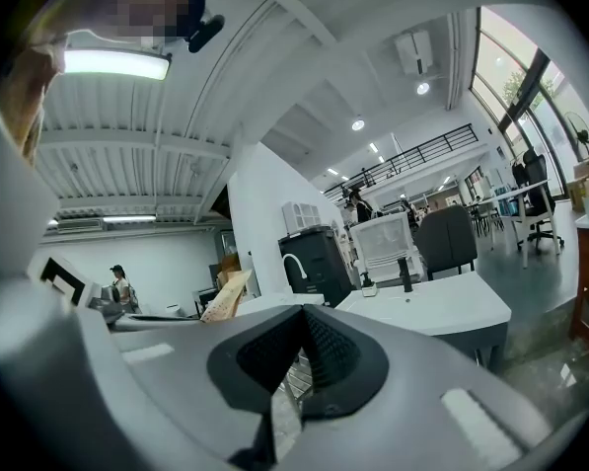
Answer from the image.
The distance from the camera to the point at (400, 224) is 0.911m.
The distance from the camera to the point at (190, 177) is 2.386m.
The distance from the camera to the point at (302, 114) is 4.327m.
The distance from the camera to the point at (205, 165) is 2.219m.
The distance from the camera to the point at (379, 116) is 4.150m.
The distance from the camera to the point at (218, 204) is 3.404m.
